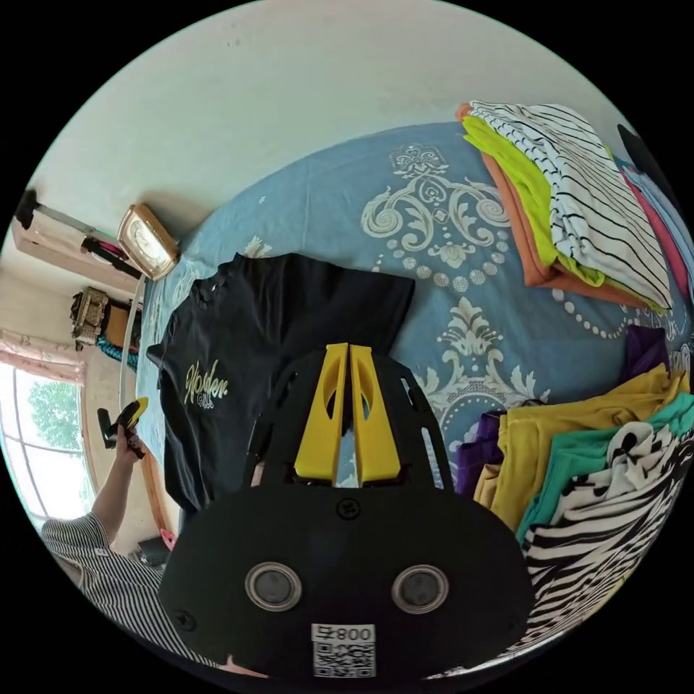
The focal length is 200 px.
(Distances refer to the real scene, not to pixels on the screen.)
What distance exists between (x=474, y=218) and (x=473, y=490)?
19.37 inches

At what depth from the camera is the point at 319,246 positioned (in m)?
0.448

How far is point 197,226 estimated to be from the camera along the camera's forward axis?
878 mm

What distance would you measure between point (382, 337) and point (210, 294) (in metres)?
0.669

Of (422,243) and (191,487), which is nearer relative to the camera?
(422,243)

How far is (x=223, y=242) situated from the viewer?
0.668m

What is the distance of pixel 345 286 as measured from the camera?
395mm

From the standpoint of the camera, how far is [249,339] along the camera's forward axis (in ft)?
1.603

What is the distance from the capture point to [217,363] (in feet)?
1.768

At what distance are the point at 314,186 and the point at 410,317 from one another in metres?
0.521

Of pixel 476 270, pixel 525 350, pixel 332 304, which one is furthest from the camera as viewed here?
pixel 332 304

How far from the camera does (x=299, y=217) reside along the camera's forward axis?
0.496 m

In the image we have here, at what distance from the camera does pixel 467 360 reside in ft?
0.947

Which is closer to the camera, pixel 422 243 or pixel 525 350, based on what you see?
pixel 525 350

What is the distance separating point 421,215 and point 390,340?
284mm

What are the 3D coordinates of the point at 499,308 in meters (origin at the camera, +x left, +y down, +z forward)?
(-0.249, -0.074, 0.279)

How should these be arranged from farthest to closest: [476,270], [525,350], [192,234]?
[192,234] > [476,270] > [525,350]

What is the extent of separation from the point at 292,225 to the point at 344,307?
0.341 m

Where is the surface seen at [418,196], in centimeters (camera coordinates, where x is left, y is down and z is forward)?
(-15.6, -35.5, 36.7)

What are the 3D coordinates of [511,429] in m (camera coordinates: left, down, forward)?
(-0.214, 0.101, 0.205)

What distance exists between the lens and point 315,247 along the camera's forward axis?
1.489 feet

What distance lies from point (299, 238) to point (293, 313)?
0.725ft

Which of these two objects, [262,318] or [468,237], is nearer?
[468,237]
